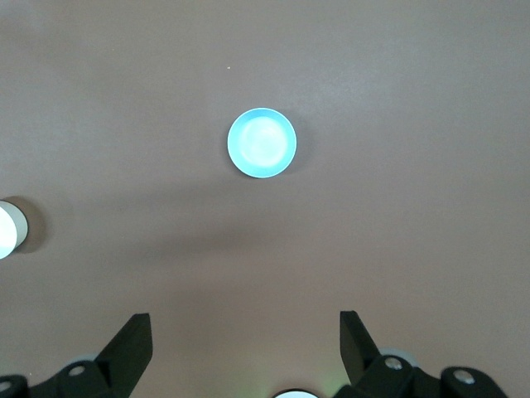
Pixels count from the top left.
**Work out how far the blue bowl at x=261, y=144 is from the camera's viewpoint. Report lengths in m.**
It's 0.598m away.

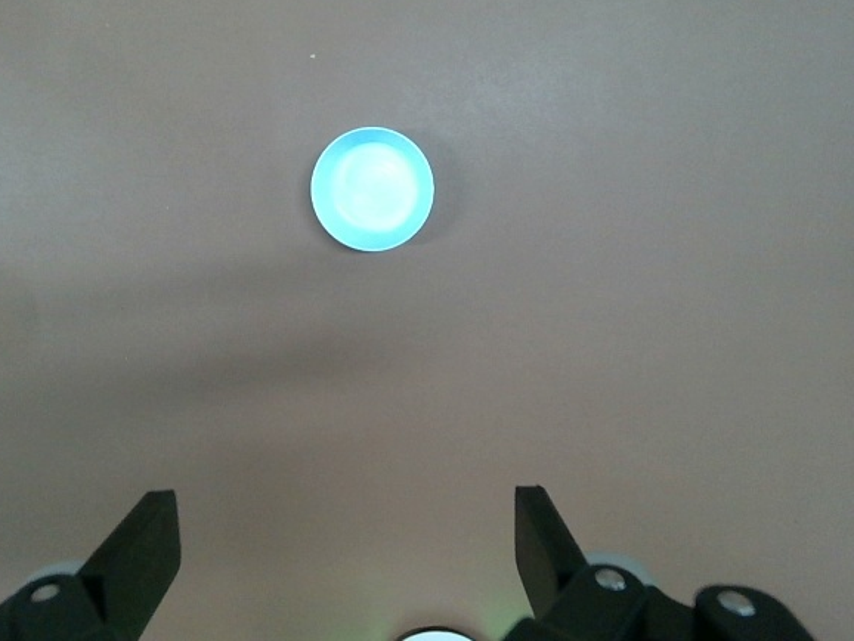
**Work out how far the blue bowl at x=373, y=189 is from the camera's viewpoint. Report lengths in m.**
It's 0.599m away.

